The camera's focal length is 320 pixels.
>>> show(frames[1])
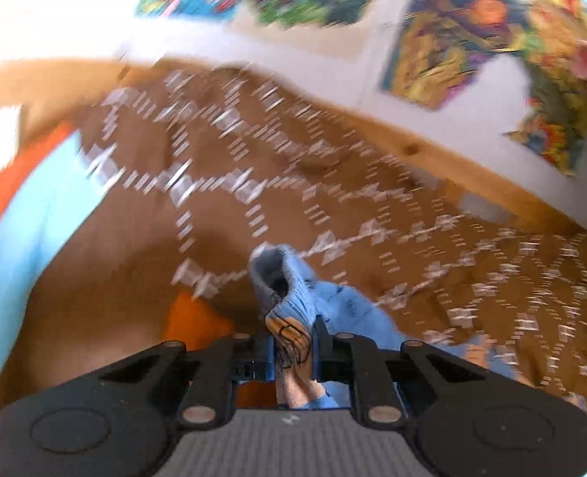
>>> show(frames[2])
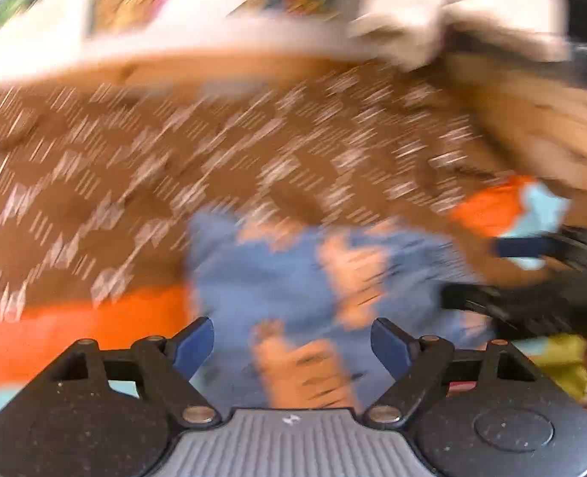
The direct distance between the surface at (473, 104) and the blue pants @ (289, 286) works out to sixty-two centimetres.
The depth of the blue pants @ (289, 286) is twenty-one centimetres.
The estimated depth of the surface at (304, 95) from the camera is fifty-two centimetres.
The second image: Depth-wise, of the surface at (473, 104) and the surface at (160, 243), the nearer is the surface at (160, 243).
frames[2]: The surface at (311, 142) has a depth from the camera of forty-one centimetres.
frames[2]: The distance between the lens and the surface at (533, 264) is twenty-eight centimetres.
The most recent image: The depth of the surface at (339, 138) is forty-four centimetres.
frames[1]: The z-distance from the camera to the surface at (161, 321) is sixteen centimetres.
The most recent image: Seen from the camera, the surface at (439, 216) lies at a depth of thirty-six centimetres.
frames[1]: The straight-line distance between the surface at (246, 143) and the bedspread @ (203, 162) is six centimetres.
